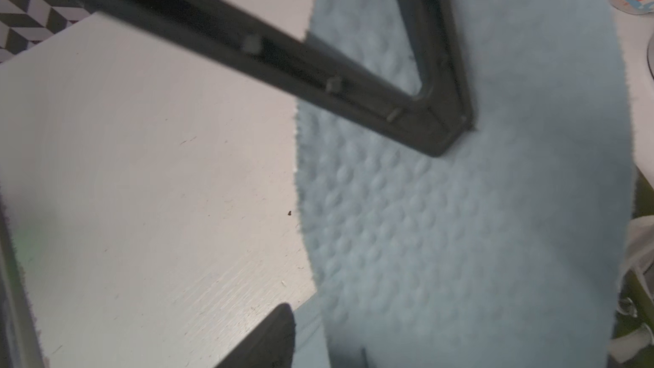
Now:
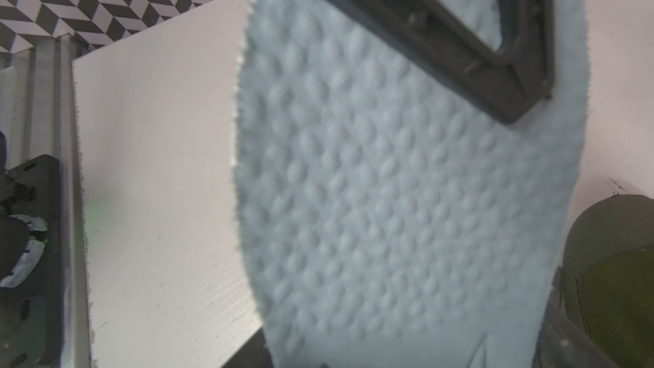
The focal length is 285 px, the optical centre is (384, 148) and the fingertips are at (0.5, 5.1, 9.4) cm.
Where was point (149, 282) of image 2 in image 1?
[100, 297]
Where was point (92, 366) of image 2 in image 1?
out of view
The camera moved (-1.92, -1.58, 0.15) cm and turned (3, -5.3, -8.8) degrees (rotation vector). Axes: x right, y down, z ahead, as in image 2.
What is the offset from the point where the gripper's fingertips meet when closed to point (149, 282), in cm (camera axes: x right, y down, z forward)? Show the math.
In image 1: (100, 297)
Lens distortion: small, but non-square pixels can throw off triangulation
Depth ≈ 23.3 cm
Right of the camera ≈ -19.4 cm
Down from the camera ≈ 10.3 cm
From the fingertips = (right, down, depth) - fingertips = (-19.4, 10.3, 23.3) - (0.5, 5.1, 9.4) = (-19.9, 5.2, 13.9) cm
Between the fingers? no
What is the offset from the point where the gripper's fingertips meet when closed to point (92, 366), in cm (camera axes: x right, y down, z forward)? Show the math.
In image 1: out of view, so can't triangulate
Depth ≈ 20.8 cm
Right of the camera ≈ -21.5 cm
Down from the camera ≈ 14.9 cm
From the fingertips = (right, down, depth) - fingertips = (-21.5, 14.9, 20.8) - (0.5, 5.1, 9.4) = (-22.0, 9.8, 11.4) cm
Between the fingers? no
